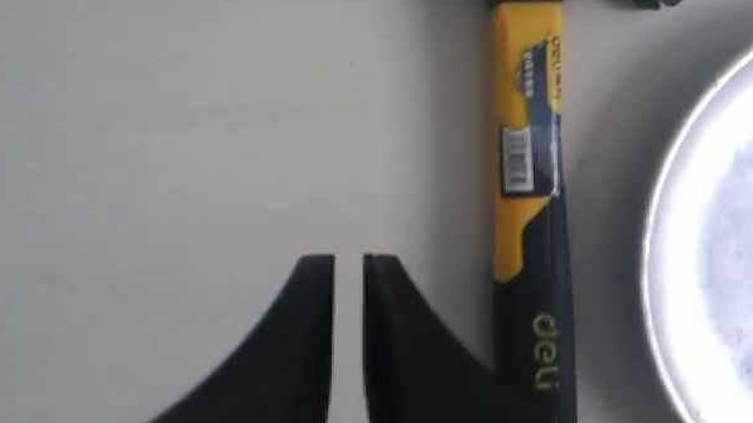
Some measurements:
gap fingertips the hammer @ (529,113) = 5.2 inches.
